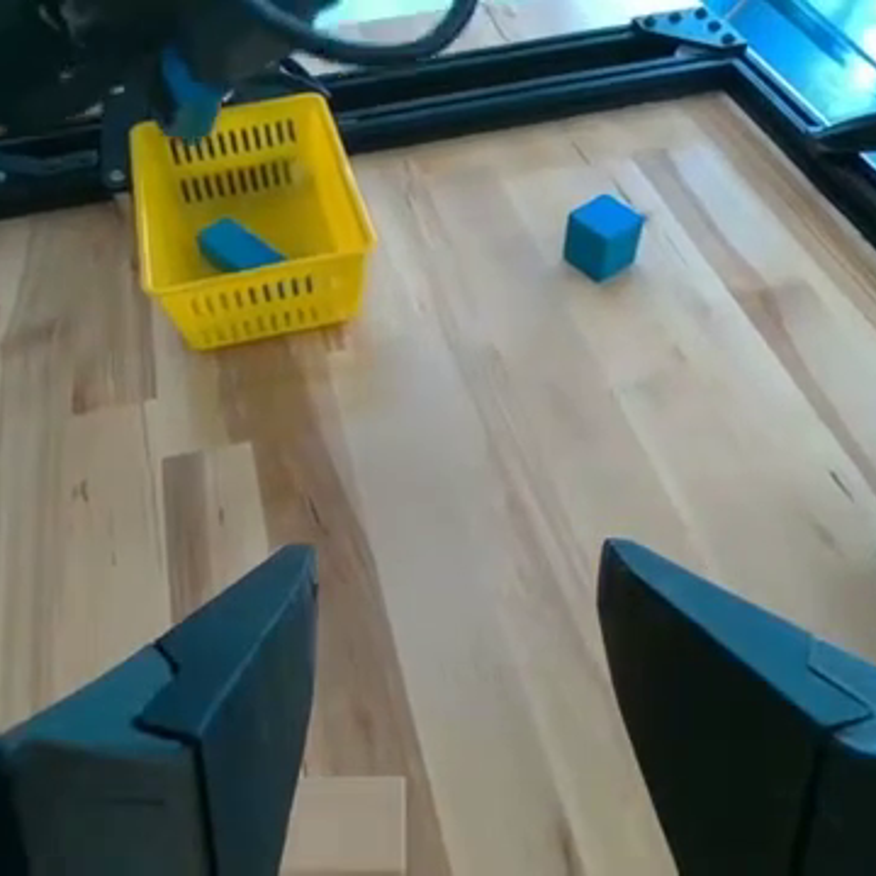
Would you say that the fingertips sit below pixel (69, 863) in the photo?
No.

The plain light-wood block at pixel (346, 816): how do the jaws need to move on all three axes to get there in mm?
In the end effector's own frame, reaching the plain light-wood block at pixel (346, 816) takes a move of 28 millimeters left, 167 millimeters down and 119 millimeters forward.

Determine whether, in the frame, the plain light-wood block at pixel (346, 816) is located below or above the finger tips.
The plain light-wood block at pixel (346, 816) appears below the finger tips in the frame.

